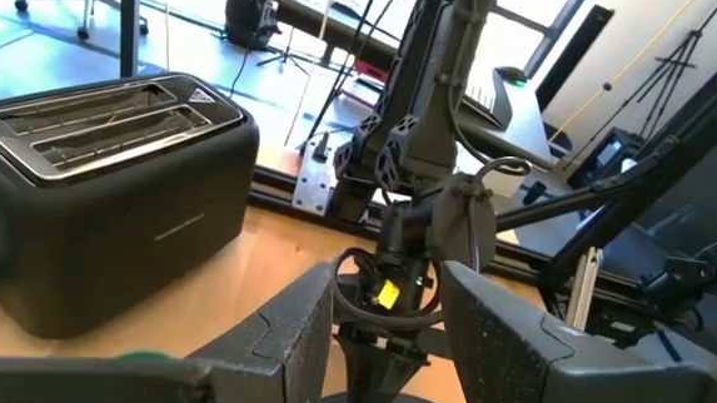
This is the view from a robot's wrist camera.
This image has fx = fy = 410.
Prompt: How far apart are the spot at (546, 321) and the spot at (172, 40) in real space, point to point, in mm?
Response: 3020 mm.

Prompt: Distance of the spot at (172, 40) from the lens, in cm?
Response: 260.4 cm.

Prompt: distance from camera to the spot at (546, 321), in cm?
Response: 7.2 cm.

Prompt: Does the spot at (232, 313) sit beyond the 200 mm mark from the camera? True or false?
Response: True.

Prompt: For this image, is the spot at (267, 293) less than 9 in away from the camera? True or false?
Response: False.

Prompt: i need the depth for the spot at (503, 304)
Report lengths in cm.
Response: 7.9 cm.

